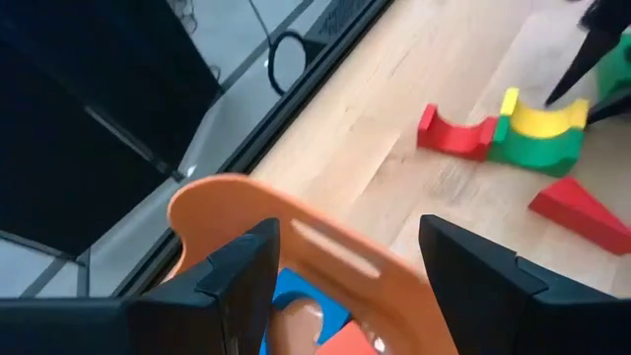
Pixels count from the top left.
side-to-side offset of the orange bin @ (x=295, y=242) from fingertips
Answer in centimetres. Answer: left: 2.6
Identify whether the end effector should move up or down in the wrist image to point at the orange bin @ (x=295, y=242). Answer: down
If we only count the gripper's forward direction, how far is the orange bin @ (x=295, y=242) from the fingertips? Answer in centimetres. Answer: 9.3
